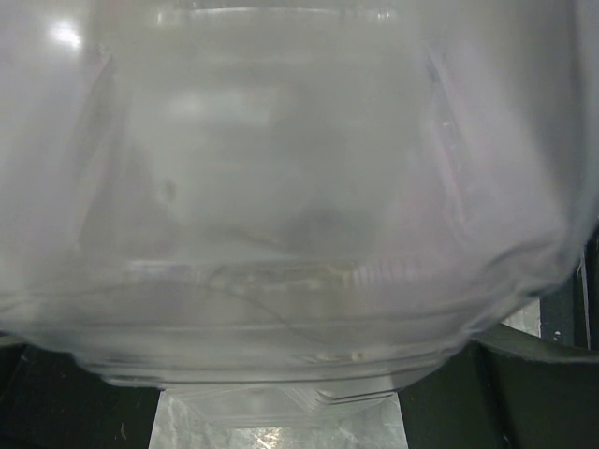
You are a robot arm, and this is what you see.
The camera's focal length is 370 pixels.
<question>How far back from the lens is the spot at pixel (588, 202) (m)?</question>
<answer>about 0.241 m</answer>
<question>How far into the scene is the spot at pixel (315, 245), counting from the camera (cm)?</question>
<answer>about 22.7 cm</answer>
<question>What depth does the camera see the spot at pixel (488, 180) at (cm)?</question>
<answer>about 24.9 cm</answer>
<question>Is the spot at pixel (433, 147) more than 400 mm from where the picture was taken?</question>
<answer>no</answer>
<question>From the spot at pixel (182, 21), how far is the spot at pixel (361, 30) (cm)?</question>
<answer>about 13.8 cm</answer>
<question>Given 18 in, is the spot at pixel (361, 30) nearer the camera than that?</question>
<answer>yes</answer>
